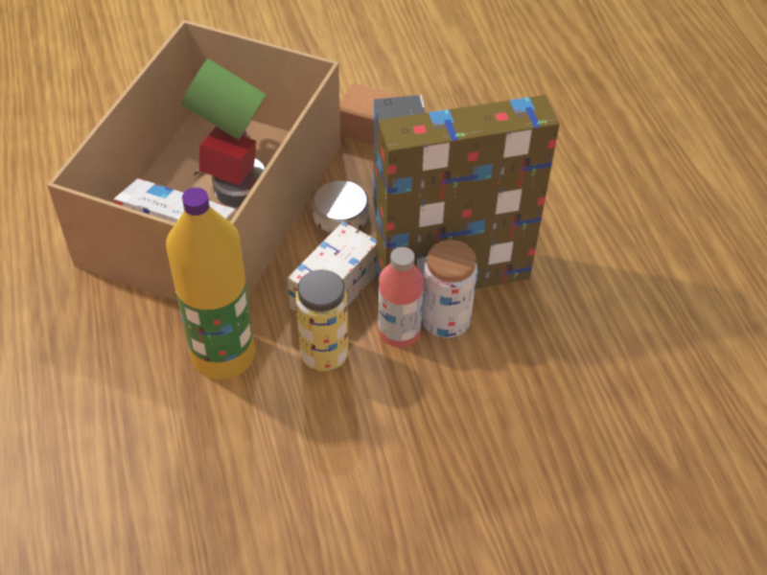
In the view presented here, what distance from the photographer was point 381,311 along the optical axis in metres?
1.45

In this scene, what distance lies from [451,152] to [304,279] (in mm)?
245

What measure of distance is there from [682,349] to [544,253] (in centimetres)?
24.6

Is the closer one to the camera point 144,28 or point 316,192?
point 316,192

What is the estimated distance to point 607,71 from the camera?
185.8cm

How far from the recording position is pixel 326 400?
4.708ft

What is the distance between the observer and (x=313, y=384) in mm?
1450

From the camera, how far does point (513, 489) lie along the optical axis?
1357mm

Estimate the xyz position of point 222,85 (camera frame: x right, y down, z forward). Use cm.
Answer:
(-23.1, -29.0, 154.9)

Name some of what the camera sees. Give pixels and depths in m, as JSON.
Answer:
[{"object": "block", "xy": [227, 156], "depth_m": 1.585}, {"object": "can", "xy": [340, 205], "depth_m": 1.606}]

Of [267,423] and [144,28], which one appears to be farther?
[144,28]

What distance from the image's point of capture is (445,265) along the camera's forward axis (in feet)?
4.60

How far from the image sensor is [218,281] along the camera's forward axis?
4.248ft

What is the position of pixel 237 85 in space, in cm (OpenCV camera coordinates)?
(-21.1, -29.1, 155.9)

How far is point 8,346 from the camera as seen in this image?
4.861ft

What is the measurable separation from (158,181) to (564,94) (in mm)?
688

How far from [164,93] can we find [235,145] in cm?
16.0
